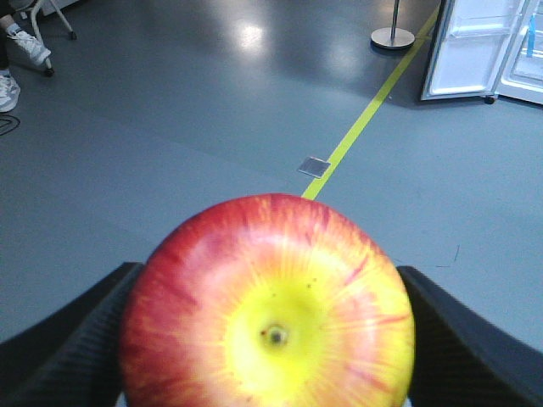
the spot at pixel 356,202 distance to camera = 1.7 m
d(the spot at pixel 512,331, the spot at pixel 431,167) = 0.8 m
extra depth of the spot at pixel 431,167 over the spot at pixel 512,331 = 0.5 m
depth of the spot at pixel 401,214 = 1.7 m
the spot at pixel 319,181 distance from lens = 1.8 m
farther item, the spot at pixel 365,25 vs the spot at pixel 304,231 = the spot at pixel 365,25
